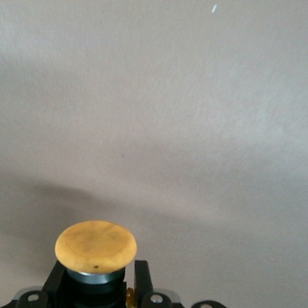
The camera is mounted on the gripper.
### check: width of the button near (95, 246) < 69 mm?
yes

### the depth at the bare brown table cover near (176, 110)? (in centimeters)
approximately 19.2 cm

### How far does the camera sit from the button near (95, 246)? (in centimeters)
approximately 13.1 cm

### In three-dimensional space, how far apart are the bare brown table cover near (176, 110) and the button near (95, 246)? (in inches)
approximately 4.4 in

